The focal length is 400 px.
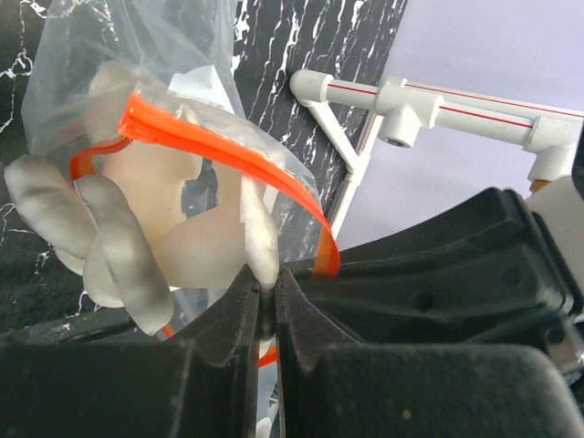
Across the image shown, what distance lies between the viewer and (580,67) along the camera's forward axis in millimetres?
732

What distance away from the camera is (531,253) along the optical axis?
0.151m

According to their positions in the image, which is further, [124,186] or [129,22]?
[129,22]

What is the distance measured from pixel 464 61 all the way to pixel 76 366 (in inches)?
35.87

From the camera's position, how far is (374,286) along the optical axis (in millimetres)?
169

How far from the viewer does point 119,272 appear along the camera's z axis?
15.0cm

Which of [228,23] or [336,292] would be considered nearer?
[336,292]

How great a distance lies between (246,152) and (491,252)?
103mm

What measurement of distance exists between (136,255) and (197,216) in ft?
0.093

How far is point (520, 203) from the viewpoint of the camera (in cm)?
16.9

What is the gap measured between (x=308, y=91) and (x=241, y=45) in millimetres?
113

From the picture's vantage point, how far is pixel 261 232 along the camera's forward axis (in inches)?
5.08

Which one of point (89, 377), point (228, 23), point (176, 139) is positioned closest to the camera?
point (89, 377)

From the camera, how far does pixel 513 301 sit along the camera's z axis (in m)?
0.144

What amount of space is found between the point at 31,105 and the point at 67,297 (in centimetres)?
14.7

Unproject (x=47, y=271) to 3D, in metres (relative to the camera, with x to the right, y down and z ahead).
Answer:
(-0.172, 0.037, 0.267)

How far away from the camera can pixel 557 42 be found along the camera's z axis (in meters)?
0.747

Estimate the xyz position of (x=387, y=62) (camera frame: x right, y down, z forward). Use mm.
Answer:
(203, -335, 855)

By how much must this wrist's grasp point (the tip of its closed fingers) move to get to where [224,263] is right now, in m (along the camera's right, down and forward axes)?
(-0.016, -0.002, 0.001)

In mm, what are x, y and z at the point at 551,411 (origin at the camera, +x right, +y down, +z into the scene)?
(20, 15, 31)

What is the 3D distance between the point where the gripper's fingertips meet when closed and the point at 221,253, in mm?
18

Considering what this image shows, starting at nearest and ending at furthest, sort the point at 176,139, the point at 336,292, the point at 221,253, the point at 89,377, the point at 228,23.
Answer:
the point at 89,377 → the point at 176,139 → the point at 221,253 → the point at 336,292 → the point at 228,23

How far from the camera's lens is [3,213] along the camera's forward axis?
22.6 cm

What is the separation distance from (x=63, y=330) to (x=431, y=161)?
0.725 m

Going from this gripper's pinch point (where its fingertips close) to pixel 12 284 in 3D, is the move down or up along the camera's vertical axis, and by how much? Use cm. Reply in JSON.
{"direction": "down", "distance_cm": 2.3}

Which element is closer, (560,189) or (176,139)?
(176,139)

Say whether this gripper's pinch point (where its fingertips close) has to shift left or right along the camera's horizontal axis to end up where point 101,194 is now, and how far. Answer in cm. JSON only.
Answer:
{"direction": "left", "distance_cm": 6.6}
